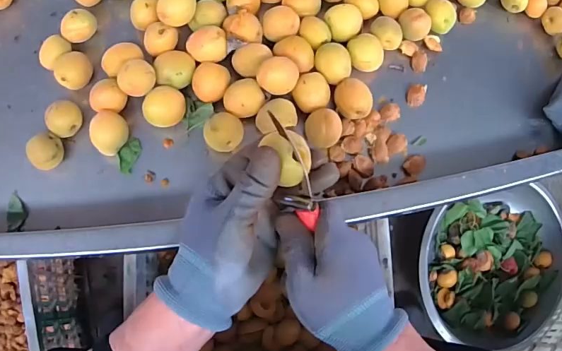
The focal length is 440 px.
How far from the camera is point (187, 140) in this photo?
0.468m

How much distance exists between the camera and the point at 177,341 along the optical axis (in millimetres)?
301

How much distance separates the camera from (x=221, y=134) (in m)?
0.443

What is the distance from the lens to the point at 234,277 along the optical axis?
0.301 meters

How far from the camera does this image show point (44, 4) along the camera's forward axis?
1.683 feet

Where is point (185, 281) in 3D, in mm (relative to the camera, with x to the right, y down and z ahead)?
(-65, 75, 293)

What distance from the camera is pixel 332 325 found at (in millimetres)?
308

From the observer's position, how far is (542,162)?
44.9 centimetres

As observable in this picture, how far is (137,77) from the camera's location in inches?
17.37

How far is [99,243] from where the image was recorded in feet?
1.268

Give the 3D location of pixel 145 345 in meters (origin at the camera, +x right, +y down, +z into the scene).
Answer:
(-0.096, 0.128, 0.294)

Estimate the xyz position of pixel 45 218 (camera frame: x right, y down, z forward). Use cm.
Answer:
(-26.2, 5.5, 43.7)
